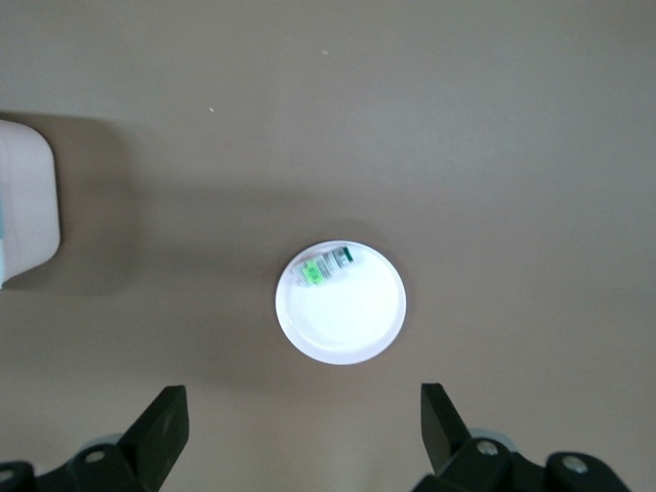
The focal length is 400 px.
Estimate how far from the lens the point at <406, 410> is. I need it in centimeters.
roughly 61.4 cm
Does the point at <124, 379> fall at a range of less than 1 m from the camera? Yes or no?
yes
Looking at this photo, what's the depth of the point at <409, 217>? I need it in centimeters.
roughly 55.0 cm
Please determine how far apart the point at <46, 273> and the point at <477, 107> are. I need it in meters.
roughly 0.662 m
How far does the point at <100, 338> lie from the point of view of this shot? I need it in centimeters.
roughly 61.2 cm
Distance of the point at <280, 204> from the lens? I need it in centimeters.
roughly 55.4 cm
